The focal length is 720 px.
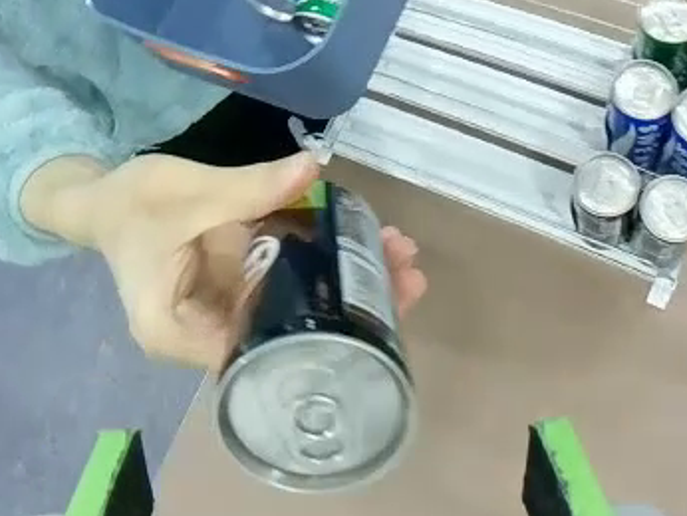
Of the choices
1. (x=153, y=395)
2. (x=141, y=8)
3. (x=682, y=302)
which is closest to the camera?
(x=141, y=8)

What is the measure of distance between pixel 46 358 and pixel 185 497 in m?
1.295

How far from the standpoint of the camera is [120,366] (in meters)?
1.749

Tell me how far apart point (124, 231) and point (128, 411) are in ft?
4.955

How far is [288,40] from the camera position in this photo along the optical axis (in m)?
0.471

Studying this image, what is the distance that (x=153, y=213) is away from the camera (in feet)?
1.040

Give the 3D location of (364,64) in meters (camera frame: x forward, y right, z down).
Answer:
(0.438, 0.013, -0.121)

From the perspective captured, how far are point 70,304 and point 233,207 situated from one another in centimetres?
169.1

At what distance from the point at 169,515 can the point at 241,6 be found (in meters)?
0.505

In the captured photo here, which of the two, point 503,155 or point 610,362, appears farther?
point 503,155

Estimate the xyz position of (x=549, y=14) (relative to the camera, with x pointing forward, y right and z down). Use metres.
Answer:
(0.693, 0.215, -0.251)

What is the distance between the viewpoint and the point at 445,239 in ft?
2.217

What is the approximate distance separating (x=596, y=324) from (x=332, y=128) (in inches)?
13.11

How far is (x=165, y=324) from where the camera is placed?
31.7cm

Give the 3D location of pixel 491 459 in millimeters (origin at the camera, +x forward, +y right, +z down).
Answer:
(619, 133, 182)

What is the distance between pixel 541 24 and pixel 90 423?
1508mm

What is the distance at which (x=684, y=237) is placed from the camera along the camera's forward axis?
496 mm

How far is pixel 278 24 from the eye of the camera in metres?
0.475

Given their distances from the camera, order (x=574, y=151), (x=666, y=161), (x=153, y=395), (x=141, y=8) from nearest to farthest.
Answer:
(x=141, y=8) → (x=666, y=161) → (x=574, y=151) → (x=153, y=395)

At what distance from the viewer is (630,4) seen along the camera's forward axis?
66.8cm

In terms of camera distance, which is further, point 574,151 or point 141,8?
point 574,151

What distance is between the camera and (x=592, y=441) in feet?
1.956
